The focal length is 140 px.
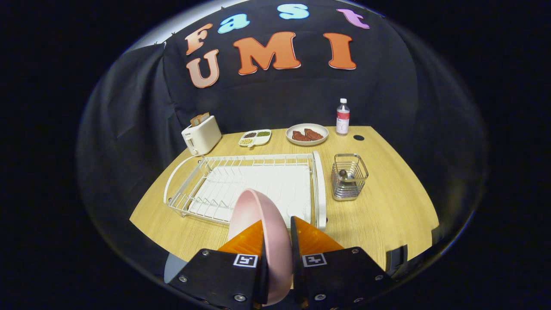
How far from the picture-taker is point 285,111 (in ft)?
2.407

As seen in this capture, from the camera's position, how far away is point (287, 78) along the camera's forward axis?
1.978 ft

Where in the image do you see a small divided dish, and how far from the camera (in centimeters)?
(255,138), 66.1 centimeters

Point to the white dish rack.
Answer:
(245,185)

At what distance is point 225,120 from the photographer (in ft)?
2.697

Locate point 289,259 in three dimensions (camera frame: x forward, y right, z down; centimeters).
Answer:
(7.6, 0.7, 8.1)

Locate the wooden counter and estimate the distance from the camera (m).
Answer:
[387,215], 0.241 m

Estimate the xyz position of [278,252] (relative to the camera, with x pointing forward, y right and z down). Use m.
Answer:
(0.078, 0.000, 0.074)

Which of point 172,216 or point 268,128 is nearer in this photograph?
point 172,216

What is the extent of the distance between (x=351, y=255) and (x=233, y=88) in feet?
2.851

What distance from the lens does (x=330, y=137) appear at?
596 mm

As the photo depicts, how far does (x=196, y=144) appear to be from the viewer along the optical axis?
0.572 m

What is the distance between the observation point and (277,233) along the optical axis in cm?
9.7

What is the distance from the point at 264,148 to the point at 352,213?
0.439 m

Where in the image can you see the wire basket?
(349, 176)

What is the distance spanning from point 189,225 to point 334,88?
2.913ft

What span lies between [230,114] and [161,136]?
1.905ft

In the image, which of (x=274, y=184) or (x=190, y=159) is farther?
(x=190, y=159)

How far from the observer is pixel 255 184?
40.6 cm

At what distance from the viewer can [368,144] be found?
498 mm

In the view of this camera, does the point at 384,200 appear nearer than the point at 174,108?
Yes
